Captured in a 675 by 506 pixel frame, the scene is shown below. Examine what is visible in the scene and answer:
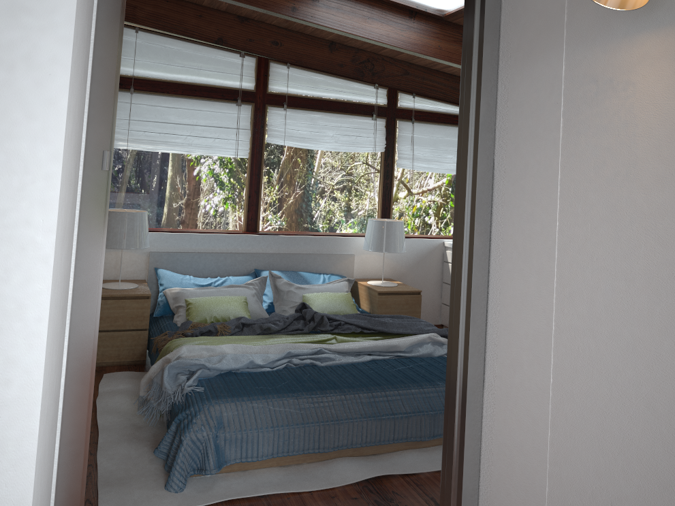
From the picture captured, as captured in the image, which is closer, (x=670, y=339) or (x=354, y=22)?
(x=670, y=339)

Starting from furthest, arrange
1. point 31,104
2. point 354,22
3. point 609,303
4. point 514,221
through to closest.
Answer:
point 354,22 → point 514,221 → point 609,303 → point 31,104

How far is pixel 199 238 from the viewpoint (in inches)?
206

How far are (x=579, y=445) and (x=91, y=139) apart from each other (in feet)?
3.69

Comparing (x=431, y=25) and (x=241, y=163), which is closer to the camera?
(x=431, y=25)

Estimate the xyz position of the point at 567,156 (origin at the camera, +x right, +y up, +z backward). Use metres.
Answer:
(0.49, 0.20, -1.24)

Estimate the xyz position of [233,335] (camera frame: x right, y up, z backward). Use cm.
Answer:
(-70, -54, -415)

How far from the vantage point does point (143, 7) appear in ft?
16.1

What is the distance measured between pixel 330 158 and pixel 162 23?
1975 mm

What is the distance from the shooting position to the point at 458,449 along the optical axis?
156 centimetres

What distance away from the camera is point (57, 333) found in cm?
81

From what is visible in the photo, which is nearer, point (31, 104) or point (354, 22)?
point (31, 104)

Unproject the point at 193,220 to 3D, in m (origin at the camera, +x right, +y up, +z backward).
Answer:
(-1.28, 0.29, -5.32)

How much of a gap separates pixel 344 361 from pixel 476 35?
8.86 feet

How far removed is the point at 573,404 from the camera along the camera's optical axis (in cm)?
126

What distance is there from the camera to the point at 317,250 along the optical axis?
5.64 meters

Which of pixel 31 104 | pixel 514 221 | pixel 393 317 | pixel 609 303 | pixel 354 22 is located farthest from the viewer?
pixel 393 317

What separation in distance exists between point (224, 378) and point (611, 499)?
2556 mm

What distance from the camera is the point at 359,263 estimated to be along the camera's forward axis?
582 cm

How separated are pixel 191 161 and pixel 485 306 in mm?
4188

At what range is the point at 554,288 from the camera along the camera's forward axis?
4.25 feet

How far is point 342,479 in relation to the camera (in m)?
3.07

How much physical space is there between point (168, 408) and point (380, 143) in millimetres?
3373
